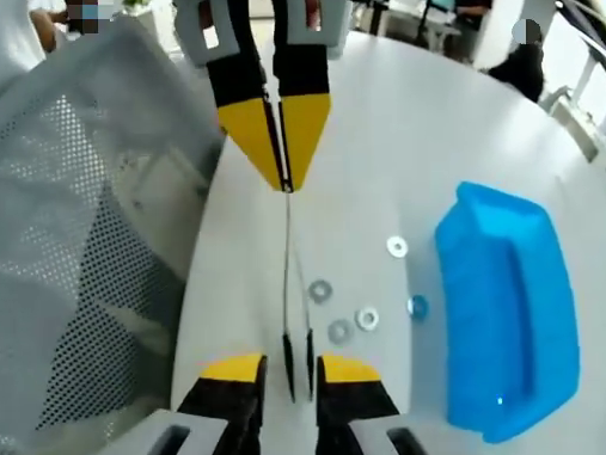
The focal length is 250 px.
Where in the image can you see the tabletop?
(381, 141)

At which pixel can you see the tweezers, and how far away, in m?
(286, 272), 0.166 m

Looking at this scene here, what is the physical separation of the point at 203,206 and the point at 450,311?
0.705 feet

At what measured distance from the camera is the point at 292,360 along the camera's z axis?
0.138 m

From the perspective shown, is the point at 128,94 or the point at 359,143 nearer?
the point at 128,94

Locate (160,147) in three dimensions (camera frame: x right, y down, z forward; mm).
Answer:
(-110, -63, 169)

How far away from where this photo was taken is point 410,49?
0.485 m

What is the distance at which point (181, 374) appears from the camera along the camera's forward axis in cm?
12.4

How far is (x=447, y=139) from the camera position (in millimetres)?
272

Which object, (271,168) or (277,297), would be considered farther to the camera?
(277,297)

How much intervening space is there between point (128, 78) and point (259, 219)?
0.153 m

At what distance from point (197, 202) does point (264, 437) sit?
186 mm

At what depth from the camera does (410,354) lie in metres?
0.143

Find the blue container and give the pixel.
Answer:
(507,308)

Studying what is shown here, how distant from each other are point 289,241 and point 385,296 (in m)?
0.077

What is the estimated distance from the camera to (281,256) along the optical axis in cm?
17.2

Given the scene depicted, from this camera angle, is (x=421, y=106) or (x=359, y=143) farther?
(x=421, y=106)

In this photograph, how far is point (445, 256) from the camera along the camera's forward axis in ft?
0.564

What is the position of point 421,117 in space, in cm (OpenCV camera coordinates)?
(16.0, -14.7, 29.0)

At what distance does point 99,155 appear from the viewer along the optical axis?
0.120m
